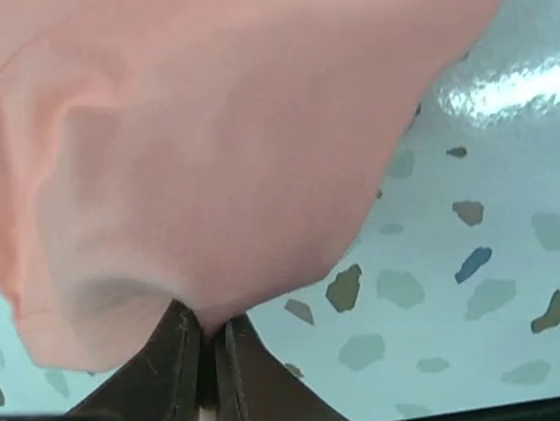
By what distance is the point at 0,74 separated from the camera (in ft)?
0.742

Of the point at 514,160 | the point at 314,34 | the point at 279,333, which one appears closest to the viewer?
the point at 314,34

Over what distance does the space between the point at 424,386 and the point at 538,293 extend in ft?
0.183

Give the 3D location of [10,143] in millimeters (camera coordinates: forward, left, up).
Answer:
(227, 101, 25)

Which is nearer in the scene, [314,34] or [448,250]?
[314,34]

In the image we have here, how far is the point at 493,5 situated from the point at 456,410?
151 mm

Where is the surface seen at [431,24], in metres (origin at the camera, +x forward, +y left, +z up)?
(0.193, -0.044, 0.054)

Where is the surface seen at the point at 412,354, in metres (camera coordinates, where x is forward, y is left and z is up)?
(0.246, -0.050, -0.056)

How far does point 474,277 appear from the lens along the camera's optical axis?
0.232 metres

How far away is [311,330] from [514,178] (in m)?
0.093

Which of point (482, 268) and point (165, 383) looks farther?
point (482, 268)

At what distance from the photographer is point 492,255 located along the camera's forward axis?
0.228 meters

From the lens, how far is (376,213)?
229mm

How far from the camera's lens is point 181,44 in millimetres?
198

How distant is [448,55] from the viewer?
0.199 m

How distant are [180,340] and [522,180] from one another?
149mm

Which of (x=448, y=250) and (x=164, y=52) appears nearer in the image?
(x=164, y=52)

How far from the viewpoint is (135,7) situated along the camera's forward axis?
0.210 m

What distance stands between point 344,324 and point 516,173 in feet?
0.269

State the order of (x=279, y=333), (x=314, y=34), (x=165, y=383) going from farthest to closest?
(x=279, y=333)
(x=314, y=34)
(x=165, y=383)

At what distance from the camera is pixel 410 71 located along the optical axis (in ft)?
0.641

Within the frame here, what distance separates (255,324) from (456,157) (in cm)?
9.9

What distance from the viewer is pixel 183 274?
154mm
